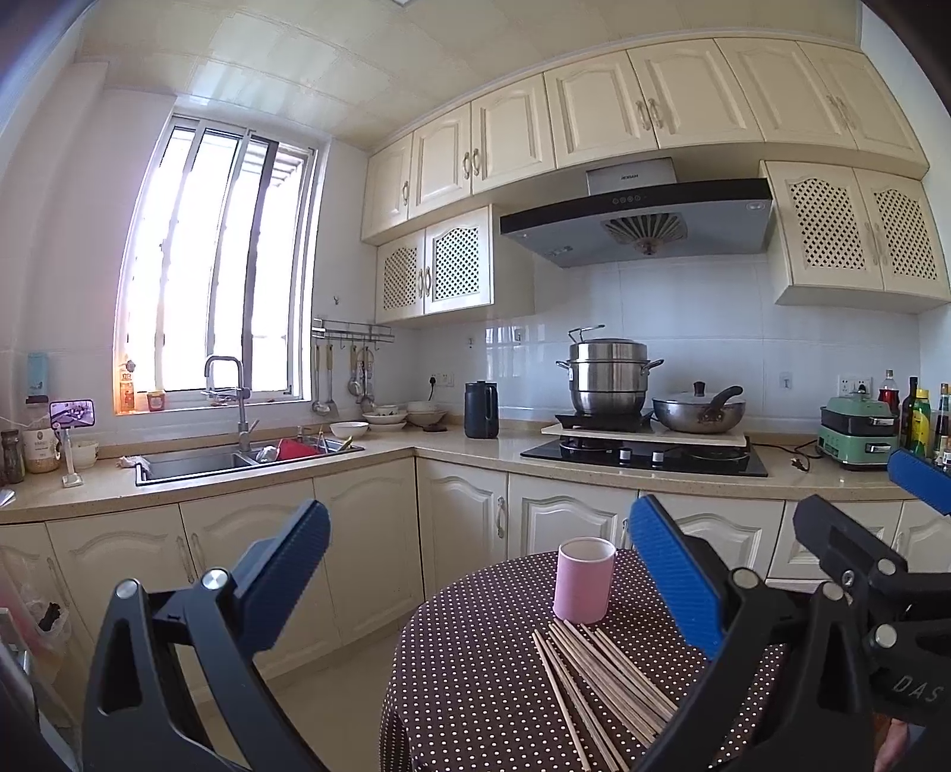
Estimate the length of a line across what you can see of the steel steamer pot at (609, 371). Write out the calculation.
Physical span: about 26.9 cm
Opposite edges: (585, 413), (619, 338)
Apparent span = sqrt((619 - 585)^2 + (413 - 338)^2) = 82 px
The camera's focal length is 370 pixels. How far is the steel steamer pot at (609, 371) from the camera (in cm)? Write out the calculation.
Distance = focal length * physical span / apparent span = 370 * 26.9 / 82 = 121.4 cm
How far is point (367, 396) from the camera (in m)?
1.822
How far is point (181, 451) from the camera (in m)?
1.043
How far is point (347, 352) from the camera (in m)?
1.731
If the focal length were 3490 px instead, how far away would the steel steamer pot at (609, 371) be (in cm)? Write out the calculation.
Distance = focal length * physical span / apparent span = 3490 * 26.9 / 82 = 1144.9 cm
